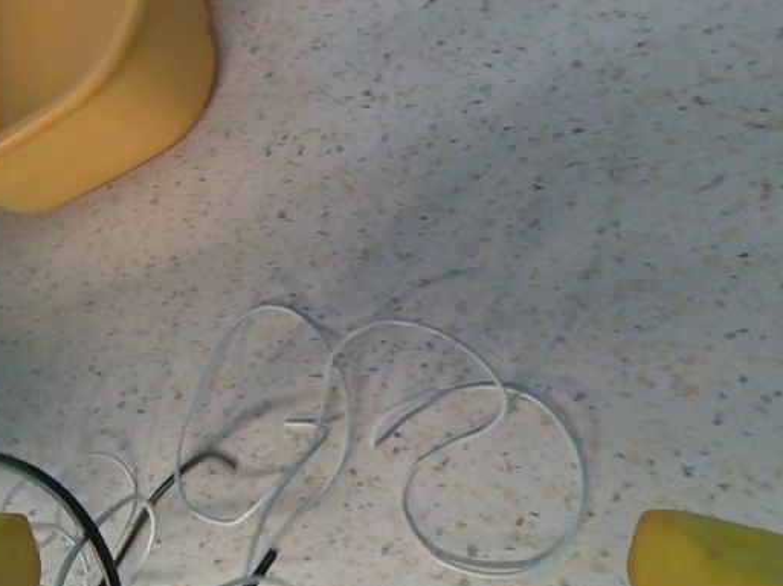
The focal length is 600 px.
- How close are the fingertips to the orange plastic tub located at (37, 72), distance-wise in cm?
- 33.4 cm
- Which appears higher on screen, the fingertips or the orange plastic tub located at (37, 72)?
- the orange plastic tub located at (37, 72)
